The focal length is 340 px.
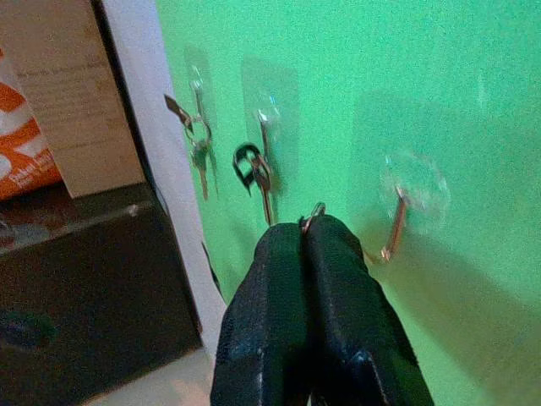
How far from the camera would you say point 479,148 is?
80mm

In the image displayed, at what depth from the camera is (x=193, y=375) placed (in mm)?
929

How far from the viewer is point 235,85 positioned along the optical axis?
0.19 metres

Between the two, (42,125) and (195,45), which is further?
(42,125)

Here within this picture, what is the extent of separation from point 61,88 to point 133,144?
0.595ft

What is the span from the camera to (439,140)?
8.9 centimetres

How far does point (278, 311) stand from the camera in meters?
0.06

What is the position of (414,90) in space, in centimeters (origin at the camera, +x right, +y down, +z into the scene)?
(3.9, -3.0, 9.1)

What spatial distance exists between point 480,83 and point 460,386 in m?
0.09

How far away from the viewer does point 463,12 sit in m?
0.07

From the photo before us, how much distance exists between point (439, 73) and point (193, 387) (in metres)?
1.01

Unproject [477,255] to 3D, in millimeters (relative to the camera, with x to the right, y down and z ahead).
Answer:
(54, 14, 88)

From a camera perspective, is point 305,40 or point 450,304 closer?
point 450,304

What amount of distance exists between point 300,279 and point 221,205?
9.42 inches

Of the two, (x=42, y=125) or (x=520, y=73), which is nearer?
(x=520, y=73)

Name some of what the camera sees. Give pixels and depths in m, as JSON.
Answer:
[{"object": "hooks", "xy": [397, 222], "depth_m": 0.106}]

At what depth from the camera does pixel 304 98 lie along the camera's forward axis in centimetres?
13.6

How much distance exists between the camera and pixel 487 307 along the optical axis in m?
0.09
